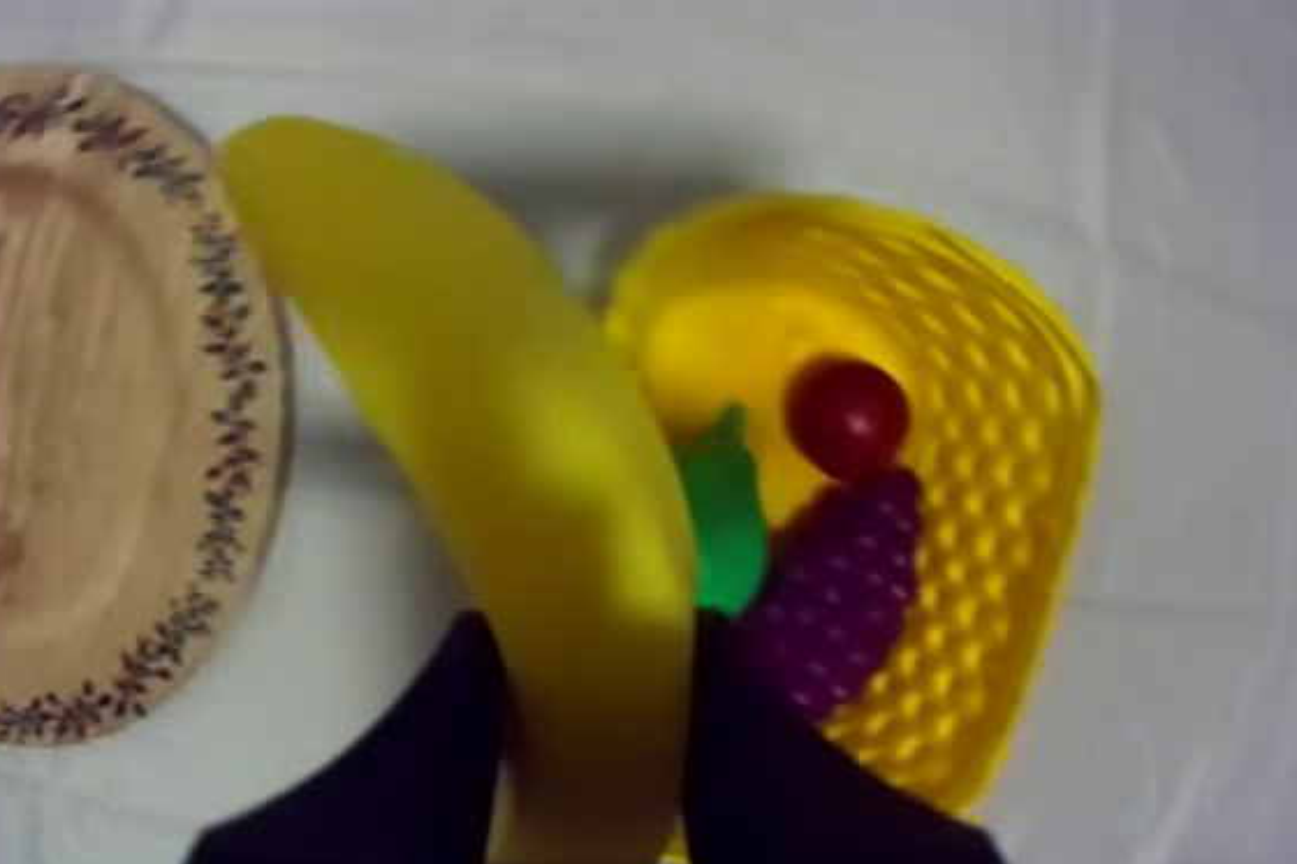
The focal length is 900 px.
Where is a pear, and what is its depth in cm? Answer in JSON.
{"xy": [726, 522], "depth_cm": 30.5}
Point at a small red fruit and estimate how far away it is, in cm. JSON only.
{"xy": [848, 413], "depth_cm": 33.0}
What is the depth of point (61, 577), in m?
0.33
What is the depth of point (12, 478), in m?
0.33
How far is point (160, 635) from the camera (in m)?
0.33
